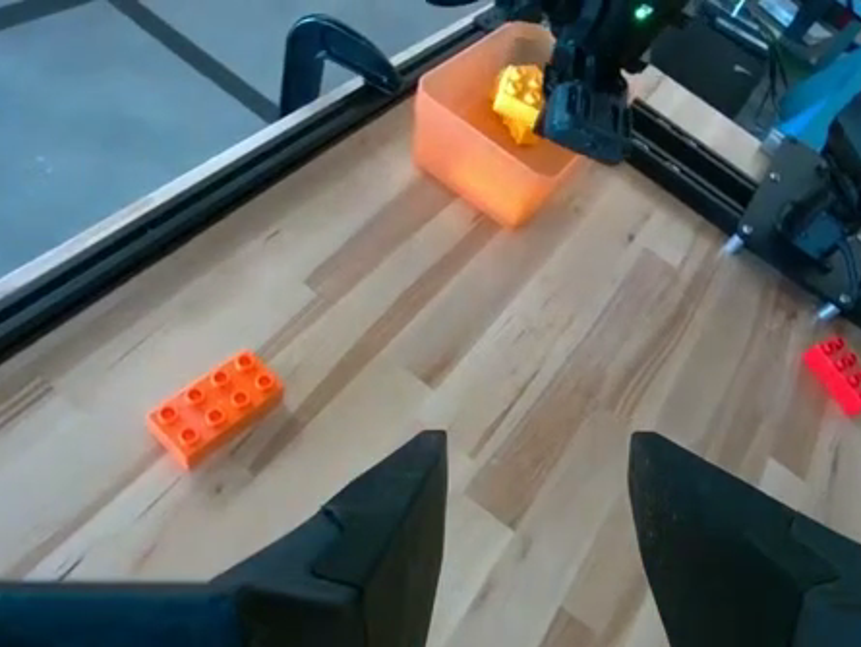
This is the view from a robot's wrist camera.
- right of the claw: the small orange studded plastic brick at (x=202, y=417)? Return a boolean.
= False
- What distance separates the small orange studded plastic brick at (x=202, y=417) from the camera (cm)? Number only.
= 32.8
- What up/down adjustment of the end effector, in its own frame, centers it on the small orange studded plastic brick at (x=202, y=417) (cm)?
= down 8.8
